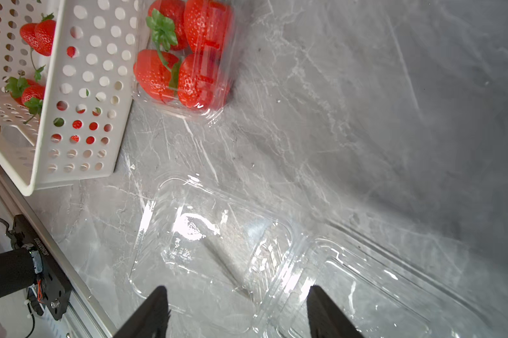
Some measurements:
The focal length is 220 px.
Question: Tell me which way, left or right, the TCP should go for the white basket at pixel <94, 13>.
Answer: Confirmed: left.

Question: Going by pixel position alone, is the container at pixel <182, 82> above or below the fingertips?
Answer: The container at pixel <182, 82> appears above the fingertips in the shot.

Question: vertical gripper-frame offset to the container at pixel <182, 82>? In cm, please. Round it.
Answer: That's 7 cm up, gripper frame.

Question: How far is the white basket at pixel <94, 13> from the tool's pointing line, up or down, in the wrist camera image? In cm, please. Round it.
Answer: Move 12 cm up.

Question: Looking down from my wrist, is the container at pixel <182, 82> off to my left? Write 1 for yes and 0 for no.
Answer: 1

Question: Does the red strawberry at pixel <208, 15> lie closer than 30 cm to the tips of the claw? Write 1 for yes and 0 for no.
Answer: 1

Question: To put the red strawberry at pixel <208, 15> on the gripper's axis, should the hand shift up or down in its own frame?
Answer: You'd move up.

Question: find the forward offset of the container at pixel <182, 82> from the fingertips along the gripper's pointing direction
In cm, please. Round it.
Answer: The container at pixel <182, 82> is 11 cm ahead.

